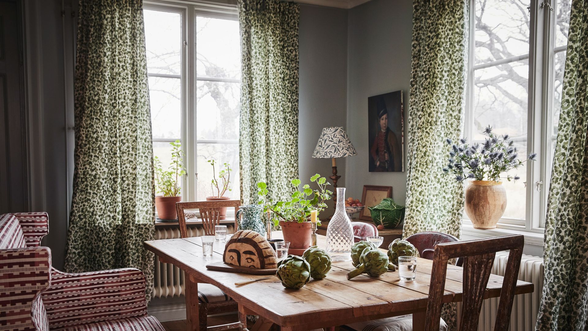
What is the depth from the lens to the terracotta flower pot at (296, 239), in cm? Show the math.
Edges: (295, 221), (295, 255)
True size across the line of sight ≈ 16.6 cm
Apparent size = 255 - 221 = 34 px
Focal length ≈ 490 px
Depth = focal length * true size / apparent size = 490 * 16.6 / 34 = 239.2 cm
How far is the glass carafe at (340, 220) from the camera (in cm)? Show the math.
Edges: (341, 187), (339, 261)
True size across the line of sight ≈ 35.6 cm
Apparent size = sqrt((341 - 339)^2 + (261 - 187)^2) = 74 px
Depth = focal length * true size / apparent size = 490 * 35.6 / 74 = 235.7 cm
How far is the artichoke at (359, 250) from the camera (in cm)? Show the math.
Edges: (352, 263), (373, 243)
True size across the line of sight ≈ 12.7 cm
Apparent size = sqrt((373 - 352)^2 + (263 - 243)^2) = 29 px
Depth = focal length * true size / apparent size = 490 * 12.7 / 29 = 214.6 cm
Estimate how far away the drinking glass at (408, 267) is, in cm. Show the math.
Edges: (407, 256), (407, 281)
True size across the line of sight ≈ 9.7 cm
Apparent size = 281 - 256 = 25 px
Depth = focal length * true size / apparent size = 490 * 9.7 / 25 = 190.1 cm
